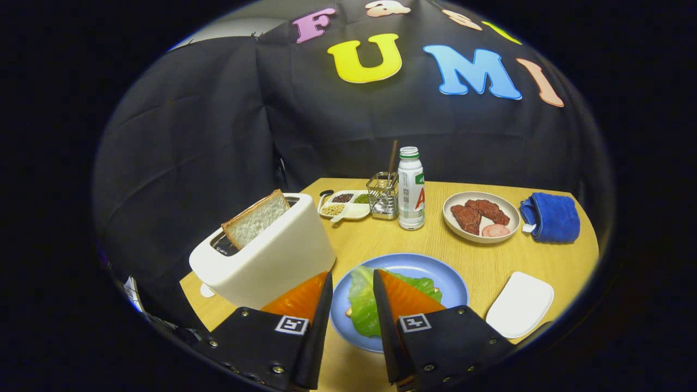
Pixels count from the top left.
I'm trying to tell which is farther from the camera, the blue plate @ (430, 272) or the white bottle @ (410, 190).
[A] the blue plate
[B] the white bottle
[B] the white bottle
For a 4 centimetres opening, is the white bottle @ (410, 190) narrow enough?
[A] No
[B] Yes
[A] No
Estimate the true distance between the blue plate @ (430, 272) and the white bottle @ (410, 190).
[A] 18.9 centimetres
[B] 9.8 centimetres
[A] 18.9 centimetres
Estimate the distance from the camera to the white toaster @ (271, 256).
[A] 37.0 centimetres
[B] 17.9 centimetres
[B] 17.9 centimetres
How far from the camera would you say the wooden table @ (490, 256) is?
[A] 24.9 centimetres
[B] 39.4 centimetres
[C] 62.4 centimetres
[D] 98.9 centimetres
[A] 24.9 centimetres
